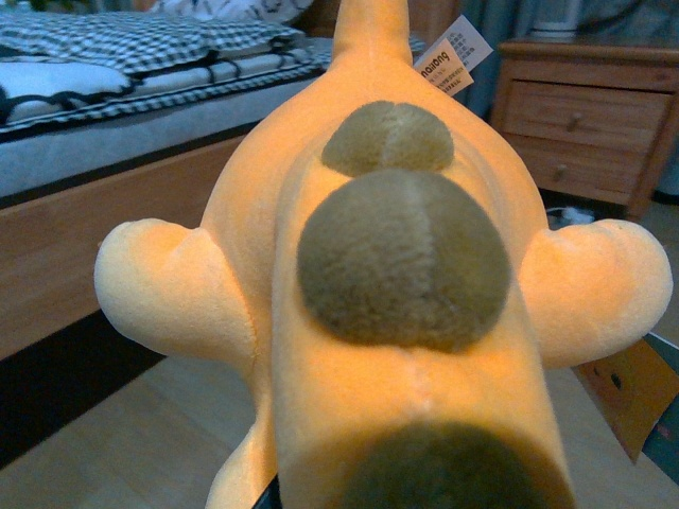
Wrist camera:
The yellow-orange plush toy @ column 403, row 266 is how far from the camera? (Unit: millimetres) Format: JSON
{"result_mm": 52}

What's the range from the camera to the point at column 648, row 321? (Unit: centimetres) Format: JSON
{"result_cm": 11}

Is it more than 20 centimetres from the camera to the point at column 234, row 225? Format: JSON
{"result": false}

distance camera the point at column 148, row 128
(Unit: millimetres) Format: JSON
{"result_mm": 636}

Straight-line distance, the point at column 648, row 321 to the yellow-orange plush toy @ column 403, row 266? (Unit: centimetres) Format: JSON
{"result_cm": 10}

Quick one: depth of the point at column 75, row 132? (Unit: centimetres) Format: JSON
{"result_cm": 56}

